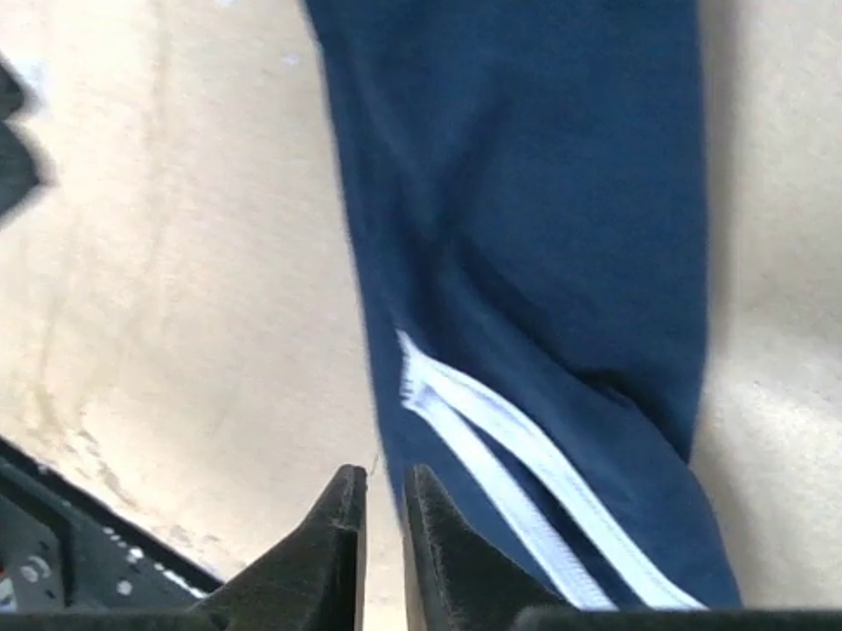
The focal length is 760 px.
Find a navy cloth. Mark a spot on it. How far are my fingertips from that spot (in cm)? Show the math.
Where the fingertips would meet: at (384, 481), depth ~ 15.0 cm
Navy cloth: at (518, 117), depth ~ 14.7 cm
Forward = object depth - fingertip depth = 14.7 - 15.0 = -0.3 cm
Right of the fingertips ~ 2.6 cm
Down from the fingertips ~ -7.1 cm
Total distance = sqrt(forward**2 + right**2 + down**2) = sqrt((-0.3)**2 + 2.6**2 + (-7.1)**2) = 7.6 cm
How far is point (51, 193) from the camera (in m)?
0.247
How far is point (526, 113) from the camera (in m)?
0.146
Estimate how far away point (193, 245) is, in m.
0.227
